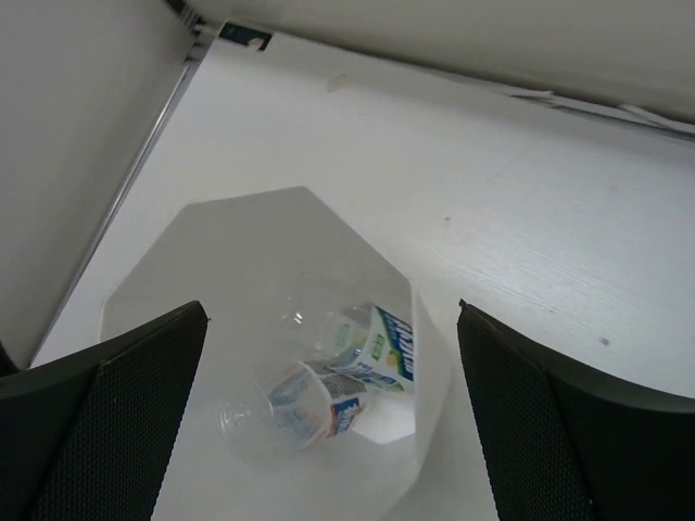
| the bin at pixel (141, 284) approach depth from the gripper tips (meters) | 0.085 |
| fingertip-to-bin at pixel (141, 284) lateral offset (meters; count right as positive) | -0.131 |
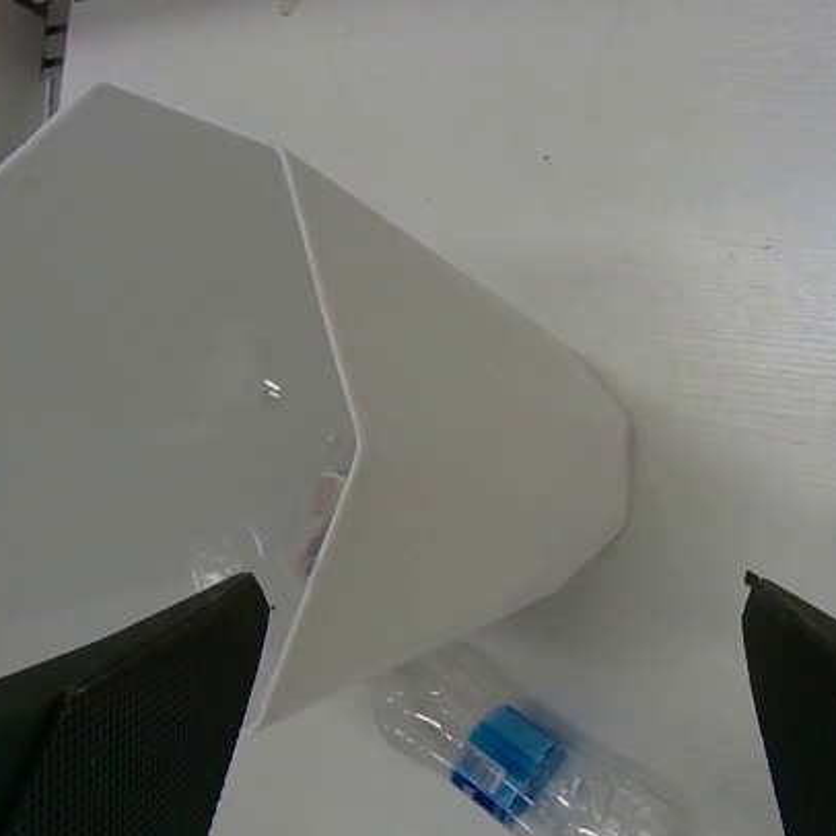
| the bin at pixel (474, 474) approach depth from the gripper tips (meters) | 0.099 |
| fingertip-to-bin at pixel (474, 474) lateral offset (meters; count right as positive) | -0.015 |
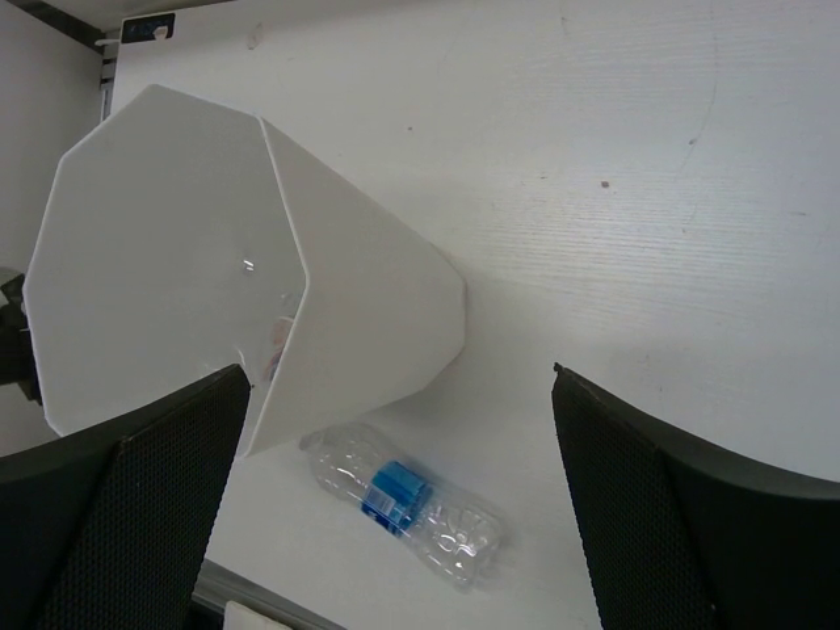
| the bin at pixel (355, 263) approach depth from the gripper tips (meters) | 0.114 |
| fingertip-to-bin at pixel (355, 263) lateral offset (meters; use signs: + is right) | -0.029 |
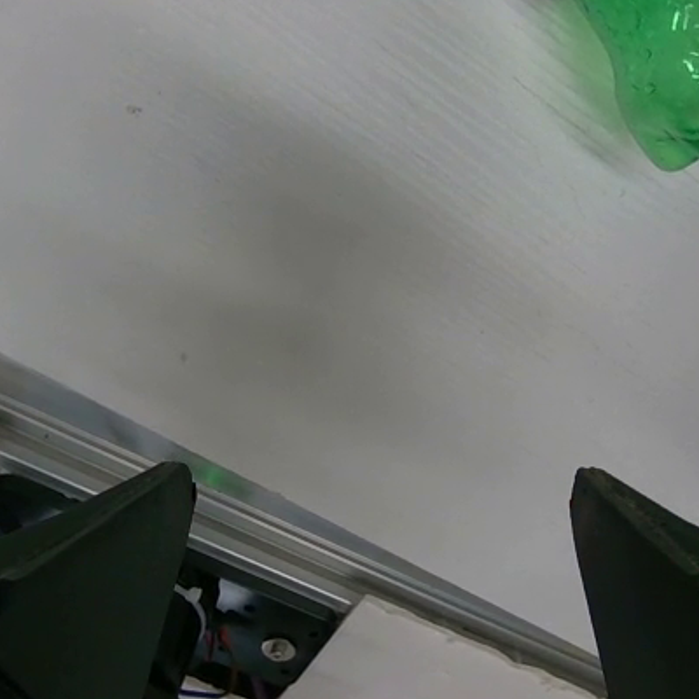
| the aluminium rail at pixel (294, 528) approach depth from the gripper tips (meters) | 0.099 |
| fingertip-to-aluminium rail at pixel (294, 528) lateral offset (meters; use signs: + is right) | -0.054 |
